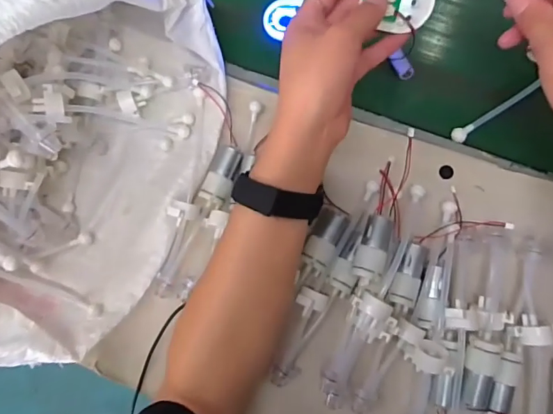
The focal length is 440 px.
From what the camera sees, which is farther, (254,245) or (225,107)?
(225,107)

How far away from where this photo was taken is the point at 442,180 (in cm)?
43.7

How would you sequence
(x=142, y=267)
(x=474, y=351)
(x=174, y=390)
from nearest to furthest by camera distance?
(x=174, y=390) → (x=474, y=351) → (x=142, y=267)

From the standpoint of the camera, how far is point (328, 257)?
0.42 meters

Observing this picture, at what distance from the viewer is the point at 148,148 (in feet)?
1.50

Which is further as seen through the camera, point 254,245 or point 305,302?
point 305,302

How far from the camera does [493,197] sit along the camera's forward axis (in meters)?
0.43

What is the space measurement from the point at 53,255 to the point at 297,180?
0.901ft

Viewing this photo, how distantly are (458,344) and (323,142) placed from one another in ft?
0.71

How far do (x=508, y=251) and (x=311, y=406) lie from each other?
236 mm

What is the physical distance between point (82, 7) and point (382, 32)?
0.769 ft

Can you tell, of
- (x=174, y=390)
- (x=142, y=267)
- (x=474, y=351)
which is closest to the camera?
(x=174, y=390)

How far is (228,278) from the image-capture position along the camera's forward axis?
0.34m

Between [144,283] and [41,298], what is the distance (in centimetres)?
12.0

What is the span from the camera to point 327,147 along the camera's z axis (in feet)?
1.10

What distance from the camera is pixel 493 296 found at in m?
0.40

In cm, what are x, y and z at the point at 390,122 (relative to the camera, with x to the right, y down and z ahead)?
(11.4, -8.5, 45.0)

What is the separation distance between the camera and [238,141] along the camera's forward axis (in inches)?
17.56

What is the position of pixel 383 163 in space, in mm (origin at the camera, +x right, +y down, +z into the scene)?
(105, -43, 439)

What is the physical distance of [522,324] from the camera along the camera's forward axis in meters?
0.40

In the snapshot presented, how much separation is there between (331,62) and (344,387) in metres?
0.28

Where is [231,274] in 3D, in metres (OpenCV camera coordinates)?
(-0.035, 0.052, 0.337)

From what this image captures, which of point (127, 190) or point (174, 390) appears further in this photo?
point (127, 190)
